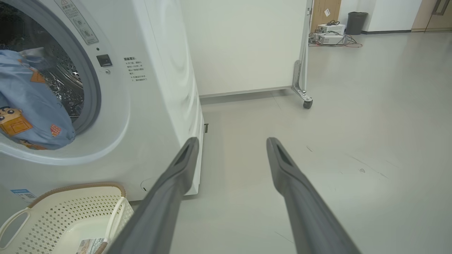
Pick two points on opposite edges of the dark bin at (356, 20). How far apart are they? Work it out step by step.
Real size: about 26.7 cm
Edges: (354, 34), (358, 12)
Size in pixels = sqrt((358 - 354)^2 + (34 - 12)^2) = 22 px
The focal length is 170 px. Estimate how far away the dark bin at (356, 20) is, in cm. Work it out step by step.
Depth = focal length * real size / size in pixels = 170 * 26.7 / 22 = 206.3 cm
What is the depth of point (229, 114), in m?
1.01
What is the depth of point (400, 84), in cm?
114.1
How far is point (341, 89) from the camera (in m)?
1.16
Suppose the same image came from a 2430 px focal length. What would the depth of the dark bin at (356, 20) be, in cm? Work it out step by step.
Depth = focal length * real size / size in pixels = 2430 * 26.7 / 22 = 2949.1 cm
